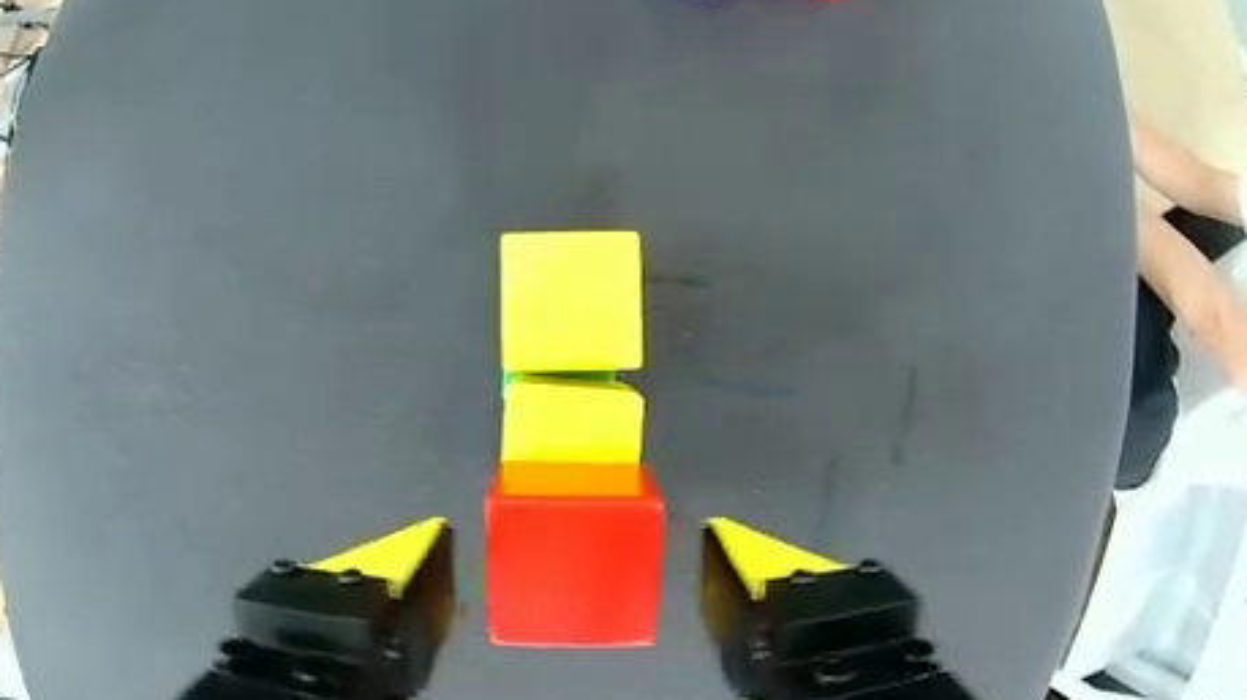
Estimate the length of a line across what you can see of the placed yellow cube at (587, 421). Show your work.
Actual size ~ 2.9 cm
Opposite edges: (505, 418), (641, 424)
Size in the image = sqrt((641 - 505)**2 + (424 - 418)**2) = 136 px
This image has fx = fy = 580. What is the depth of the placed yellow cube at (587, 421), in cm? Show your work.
Distance = focal length * actual size / size in the image = 580 * 2.9 / 136 = 12.4 cm
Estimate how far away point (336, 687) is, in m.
0.06
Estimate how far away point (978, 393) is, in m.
0.21
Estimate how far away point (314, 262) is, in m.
0.20
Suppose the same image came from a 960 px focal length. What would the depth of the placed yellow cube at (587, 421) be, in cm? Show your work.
Distance = focal length * actual size / size in the image = 960 * 2.9 / 136 = 20.5 cm
